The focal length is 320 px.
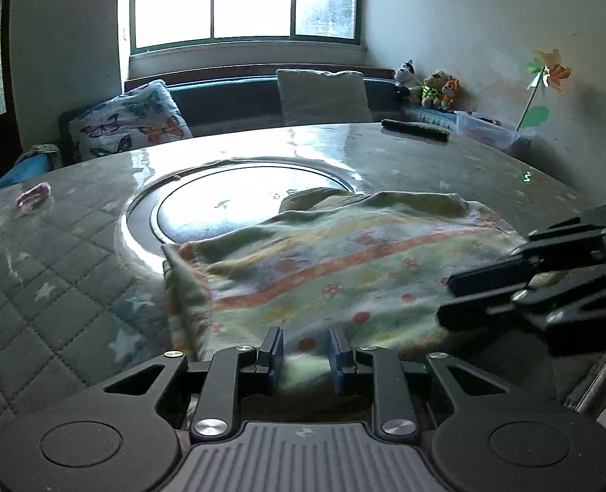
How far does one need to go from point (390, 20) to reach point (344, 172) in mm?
2599

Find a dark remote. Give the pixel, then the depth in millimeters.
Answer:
(415,130), 690 millimeters

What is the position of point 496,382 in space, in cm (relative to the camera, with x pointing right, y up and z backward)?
(5.4, -3.8, -7.2)

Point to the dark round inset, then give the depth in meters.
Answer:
(234, 209), 0.349 meters

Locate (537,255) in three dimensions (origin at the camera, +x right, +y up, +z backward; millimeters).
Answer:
(139, -4, -154)

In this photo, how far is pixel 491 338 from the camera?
0.598 ft

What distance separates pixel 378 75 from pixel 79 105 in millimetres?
2268

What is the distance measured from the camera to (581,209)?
398mm

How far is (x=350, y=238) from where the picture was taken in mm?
246

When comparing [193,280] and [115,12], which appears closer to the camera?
[193,280]

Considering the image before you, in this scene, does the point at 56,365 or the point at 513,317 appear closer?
the point at 513,317

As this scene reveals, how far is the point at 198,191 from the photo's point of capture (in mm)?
387

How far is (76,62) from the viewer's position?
134.8cm

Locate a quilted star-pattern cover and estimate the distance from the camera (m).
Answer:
(56,282), 0.225 m

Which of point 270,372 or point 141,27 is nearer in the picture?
point 270,372

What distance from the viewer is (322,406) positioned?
14.0 cm

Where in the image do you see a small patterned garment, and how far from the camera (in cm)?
(338, 265), 21.9 cm

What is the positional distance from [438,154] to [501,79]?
5.053 ft

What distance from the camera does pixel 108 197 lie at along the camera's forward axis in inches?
14.83

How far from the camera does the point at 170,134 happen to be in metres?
1.511

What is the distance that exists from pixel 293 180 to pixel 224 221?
0.430ft
